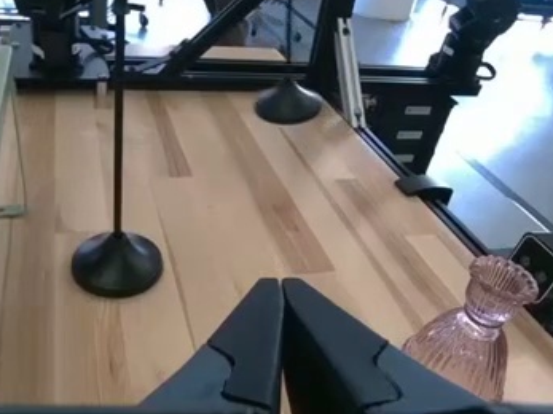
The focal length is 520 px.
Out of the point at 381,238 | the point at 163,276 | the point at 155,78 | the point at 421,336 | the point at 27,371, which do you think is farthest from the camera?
the point at 155,78

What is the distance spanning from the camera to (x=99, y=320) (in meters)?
0.37

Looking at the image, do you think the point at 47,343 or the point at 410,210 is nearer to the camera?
the point at 47,343

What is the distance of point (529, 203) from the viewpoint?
234.2cm

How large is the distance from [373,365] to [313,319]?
18 millimetres

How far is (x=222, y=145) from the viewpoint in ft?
2.03

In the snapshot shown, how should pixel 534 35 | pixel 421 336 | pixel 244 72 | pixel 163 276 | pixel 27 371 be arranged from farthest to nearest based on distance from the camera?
pixel 534 35
pixel 244 72
pixel 163 276
pixel 421 336
pixel 27 371

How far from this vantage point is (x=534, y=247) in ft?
1.47

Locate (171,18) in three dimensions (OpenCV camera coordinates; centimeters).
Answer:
(-69.8, -124.4, 337.6)

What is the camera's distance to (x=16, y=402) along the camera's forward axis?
30.0 cm

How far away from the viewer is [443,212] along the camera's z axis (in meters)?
0.57

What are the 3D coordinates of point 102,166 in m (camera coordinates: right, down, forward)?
(-0.185, -0.043, 0.537)

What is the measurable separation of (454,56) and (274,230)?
21.16 inches

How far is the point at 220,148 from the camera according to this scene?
2.004 ft

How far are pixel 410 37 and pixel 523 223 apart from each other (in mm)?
1980

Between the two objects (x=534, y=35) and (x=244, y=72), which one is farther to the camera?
(x=534, y=35)

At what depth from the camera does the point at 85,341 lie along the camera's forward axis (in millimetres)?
347

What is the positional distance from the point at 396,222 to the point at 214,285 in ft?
0.72

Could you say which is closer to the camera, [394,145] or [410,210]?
[410,210]

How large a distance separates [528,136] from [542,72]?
4.447 feet

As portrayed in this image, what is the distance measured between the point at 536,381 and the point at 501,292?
0.12m

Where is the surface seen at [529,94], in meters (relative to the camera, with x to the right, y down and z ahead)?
(1.687, -0.751, 3.596)

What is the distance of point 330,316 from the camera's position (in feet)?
0.28
